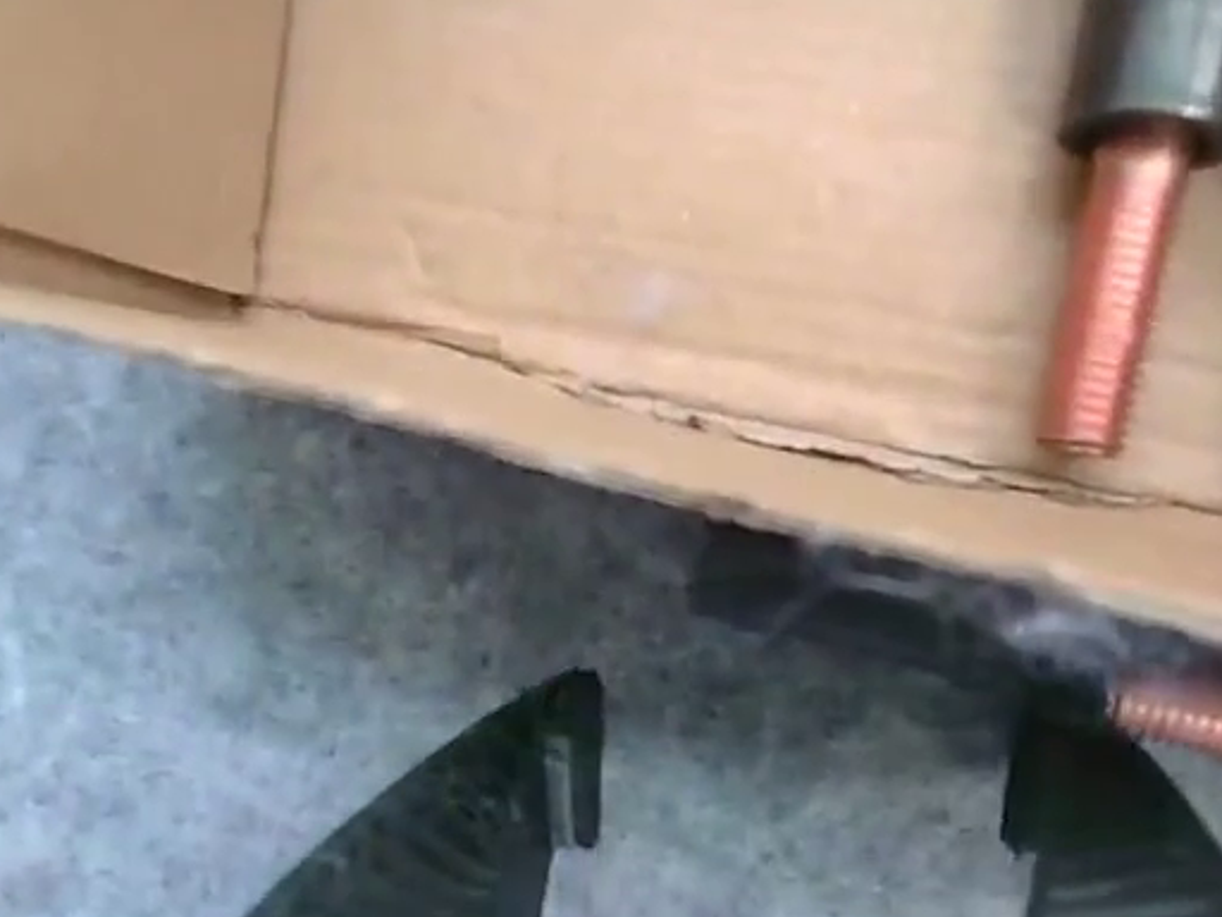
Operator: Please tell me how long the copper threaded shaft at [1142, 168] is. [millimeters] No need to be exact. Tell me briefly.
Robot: It's about 35 mm long.
